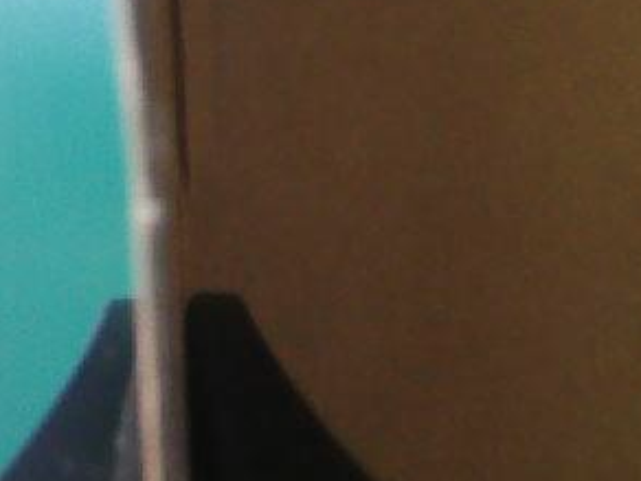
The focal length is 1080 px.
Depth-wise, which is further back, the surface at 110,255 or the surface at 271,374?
The surface at 110,255.
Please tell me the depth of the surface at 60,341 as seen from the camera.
Approximately 51.1 centimetres.
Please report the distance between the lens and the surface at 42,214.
Approximately 50.1 centimetres.
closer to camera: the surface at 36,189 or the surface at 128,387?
The surface at 128,387.
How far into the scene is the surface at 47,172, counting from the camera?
Approximately 49.2 centimetres.
